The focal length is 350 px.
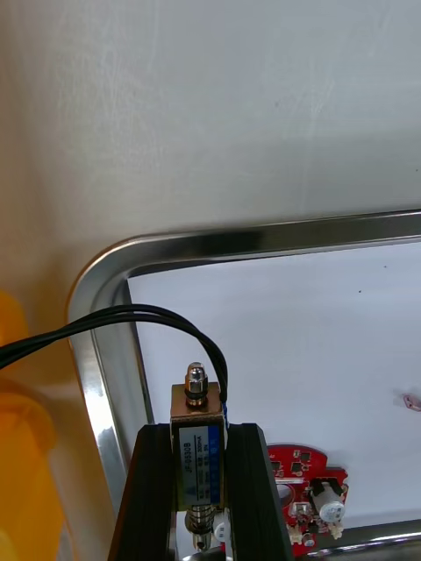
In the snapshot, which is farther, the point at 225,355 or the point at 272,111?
the point at 225,355

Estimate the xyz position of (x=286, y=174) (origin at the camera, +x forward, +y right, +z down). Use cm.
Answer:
(15.5, 3.8, -4.4)

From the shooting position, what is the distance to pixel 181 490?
0.299ft

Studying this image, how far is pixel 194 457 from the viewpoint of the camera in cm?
9.0

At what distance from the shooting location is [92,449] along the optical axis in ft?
0.655

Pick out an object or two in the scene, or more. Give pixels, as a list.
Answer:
- black cable (132, 316)

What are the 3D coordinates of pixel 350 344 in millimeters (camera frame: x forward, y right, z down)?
(186, 80, 40)

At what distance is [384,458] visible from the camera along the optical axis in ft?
0.715

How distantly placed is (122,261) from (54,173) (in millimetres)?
53

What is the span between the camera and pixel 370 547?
0.235 meters

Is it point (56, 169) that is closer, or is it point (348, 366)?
point (56, 169)

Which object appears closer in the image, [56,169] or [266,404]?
[56,169]

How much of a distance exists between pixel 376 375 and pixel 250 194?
0.128 meters

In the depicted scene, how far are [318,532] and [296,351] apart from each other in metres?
0.136

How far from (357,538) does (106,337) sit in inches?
9.23

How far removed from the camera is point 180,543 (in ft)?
0.744

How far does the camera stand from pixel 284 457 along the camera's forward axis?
208 mm

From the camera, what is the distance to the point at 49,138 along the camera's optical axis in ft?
0.467
